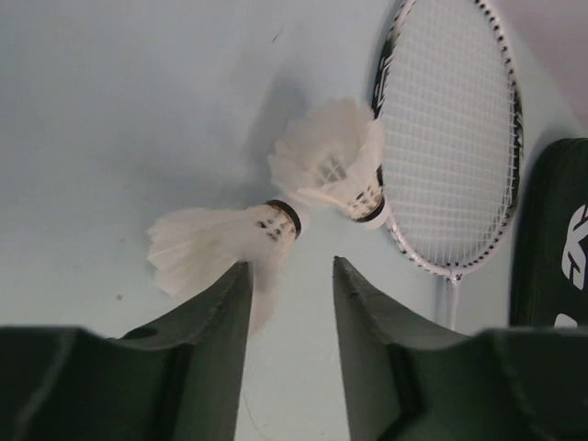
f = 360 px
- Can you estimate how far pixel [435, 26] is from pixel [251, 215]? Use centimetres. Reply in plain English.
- The 3D distance between pixel [251, 215] and pixel [435, 26] comes to 22.9 cm.
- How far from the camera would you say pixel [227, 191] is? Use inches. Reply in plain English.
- Pixel [227, 191] lies at roughly 7.8 in from the camera.
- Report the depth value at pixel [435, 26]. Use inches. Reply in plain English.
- The camera is separated from pixel [435, 26] by 11.1 in.
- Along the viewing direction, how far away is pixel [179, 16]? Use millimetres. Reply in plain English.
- The z-distance from the camera to pixel [179, 16] is 180 mm.
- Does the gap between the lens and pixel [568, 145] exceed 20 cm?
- yes
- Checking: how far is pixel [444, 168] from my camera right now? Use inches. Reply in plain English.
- The estimated depth of pixel [444, 168] from the camera is 11.6 in.
